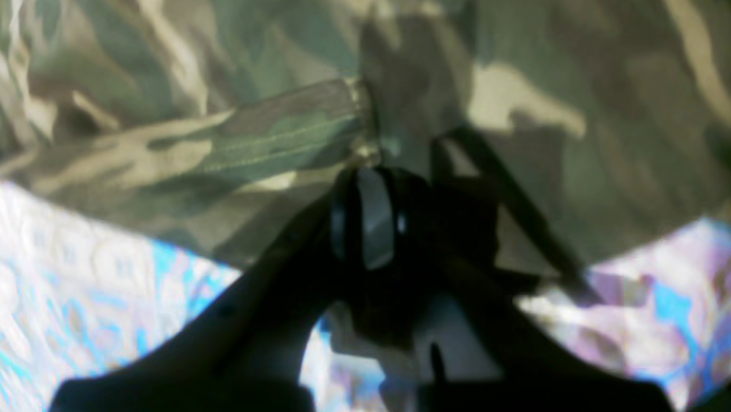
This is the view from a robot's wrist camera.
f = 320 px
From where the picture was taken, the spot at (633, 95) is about 9.2 centimeters away.
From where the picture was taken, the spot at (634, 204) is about 9.9 centimeters away.
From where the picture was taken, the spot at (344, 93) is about 10.6 centimeters away.
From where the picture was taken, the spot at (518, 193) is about 10.6 centimeters away.
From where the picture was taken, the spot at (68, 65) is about 12.3 centimeters away.
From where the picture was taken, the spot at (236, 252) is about 12.7 centimeters away.
